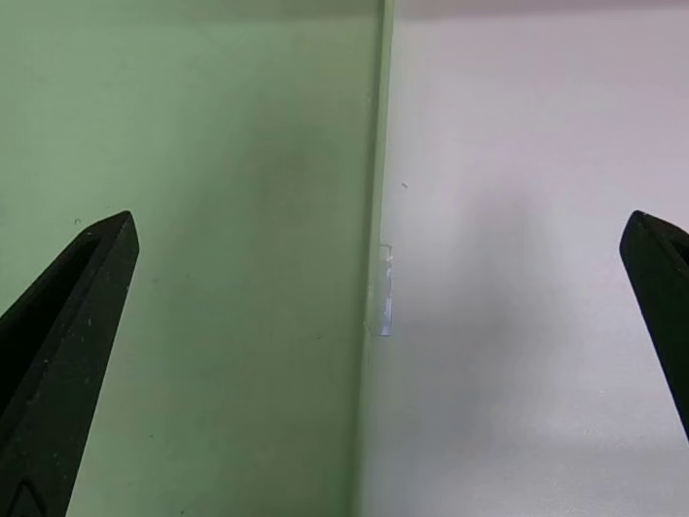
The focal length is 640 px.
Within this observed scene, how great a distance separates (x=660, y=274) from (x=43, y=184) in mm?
220

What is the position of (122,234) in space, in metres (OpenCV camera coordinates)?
(-0.041, -0.005, 0.116)

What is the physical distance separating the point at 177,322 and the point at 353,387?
0.218ft

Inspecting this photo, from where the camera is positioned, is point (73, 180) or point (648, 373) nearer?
point (648, 373)

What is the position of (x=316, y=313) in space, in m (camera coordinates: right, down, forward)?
(-0.010, 0.019, 0.216)

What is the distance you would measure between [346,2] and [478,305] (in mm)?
128

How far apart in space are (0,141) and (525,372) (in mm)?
220

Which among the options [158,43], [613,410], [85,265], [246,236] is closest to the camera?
[85,265]

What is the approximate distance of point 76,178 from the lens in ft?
0.798

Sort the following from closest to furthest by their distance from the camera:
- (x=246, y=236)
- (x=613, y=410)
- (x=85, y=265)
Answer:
(x=85, y=265) → (x=613, y=410) → (x=246, y=236)

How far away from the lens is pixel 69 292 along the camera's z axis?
0.329ft

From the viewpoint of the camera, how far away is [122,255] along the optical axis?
0.116 m

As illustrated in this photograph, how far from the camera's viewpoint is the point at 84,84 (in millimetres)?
255

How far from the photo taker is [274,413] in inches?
8.24

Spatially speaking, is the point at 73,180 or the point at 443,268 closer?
the point at 443,268

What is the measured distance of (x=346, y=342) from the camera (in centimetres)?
21.2

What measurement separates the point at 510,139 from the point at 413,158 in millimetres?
35

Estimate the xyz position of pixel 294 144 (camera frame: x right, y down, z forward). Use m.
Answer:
(-0.019, -0.042, 0.234)

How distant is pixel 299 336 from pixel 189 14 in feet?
0.462

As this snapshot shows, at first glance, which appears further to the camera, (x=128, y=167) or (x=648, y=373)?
(x=128, y=167)

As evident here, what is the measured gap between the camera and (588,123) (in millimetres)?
223

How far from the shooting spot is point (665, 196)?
0.698 feet

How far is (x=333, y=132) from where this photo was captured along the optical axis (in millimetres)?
233
